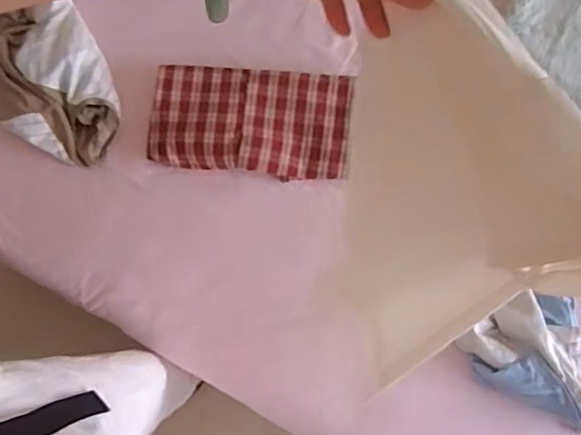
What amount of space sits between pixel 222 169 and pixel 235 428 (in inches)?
28.78

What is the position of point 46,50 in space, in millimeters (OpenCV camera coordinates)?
(-403, -277, 912)

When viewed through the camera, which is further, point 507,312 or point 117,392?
point 507,312

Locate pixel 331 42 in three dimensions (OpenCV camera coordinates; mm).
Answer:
(71, -302, 951)

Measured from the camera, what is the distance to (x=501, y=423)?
797mm

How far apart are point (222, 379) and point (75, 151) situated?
1.450 feet

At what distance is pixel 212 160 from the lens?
34.67 inches

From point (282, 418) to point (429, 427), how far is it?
0.219 metres

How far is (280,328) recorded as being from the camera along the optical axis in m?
0.849

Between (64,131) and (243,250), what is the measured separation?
0.356m

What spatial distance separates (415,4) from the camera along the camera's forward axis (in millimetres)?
316

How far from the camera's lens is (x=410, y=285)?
0.582 m

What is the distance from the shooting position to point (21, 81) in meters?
0.896

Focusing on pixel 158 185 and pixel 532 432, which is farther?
pixel 158 185

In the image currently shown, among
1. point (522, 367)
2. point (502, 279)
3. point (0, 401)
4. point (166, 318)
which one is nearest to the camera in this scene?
point (502, 279)

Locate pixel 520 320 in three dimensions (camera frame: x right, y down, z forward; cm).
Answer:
(33.7, 15.1, 80.8)

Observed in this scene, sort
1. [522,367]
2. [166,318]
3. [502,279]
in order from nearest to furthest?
[502,279] < [522,367] < [166,318]

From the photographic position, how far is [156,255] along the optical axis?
0.874 m

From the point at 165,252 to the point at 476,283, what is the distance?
0.532 m

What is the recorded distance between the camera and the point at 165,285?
866 mm

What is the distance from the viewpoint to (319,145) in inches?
35.08

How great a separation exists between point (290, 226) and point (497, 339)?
35.6 cm
